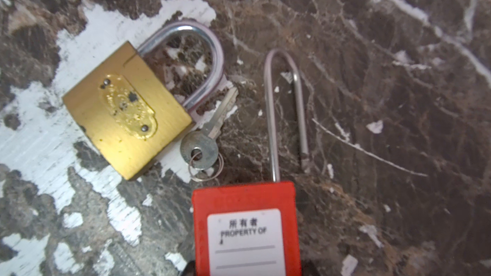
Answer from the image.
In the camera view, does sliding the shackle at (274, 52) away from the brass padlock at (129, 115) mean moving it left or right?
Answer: Right.
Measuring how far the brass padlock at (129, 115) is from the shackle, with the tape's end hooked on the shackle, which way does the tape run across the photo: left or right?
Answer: Left.
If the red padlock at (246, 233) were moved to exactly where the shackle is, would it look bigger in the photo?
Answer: No.
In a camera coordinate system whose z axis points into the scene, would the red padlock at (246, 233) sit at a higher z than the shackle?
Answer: No.
